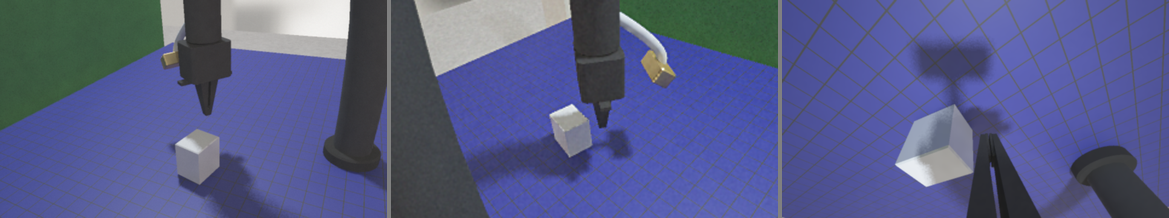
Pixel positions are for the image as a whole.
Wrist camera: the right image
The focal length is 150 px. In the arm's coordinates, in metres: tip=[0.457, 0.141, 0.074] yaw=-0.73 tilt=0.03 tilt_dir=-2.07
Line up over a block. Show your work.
Block: pixel (938, 147)
Spot straight below the gripper: (981, 88)
Offset right in the picture ≈ -0.041 m
Offset up in the picture ≈ -0.022 m
Picture right, in the arm's axes = (cos(yaw), sin(yaw)) = (cos(-0.73), sin(-0.73)) = (0.745, -0.667)
Picture up, in the arm's axes = (-sin(yaw), cos(yaw)) = (0.667, 0.745)
Move = offset right × picture right + offset up × picture up = -0.041 × (0.745, -0.667) + (-0.022) × (0.667, 0.745) = (-0.045, 0.011) m
Goal = tip + move = (0.457, 0.141) + (-0.045, 0.011) = (0.412, 0.152) m
Distance to move = √((-0.045)² + 0.011²) = 0.046 m
Lined up before moving (within 0.02 m)? 0.046 ≥ 0.02, so no
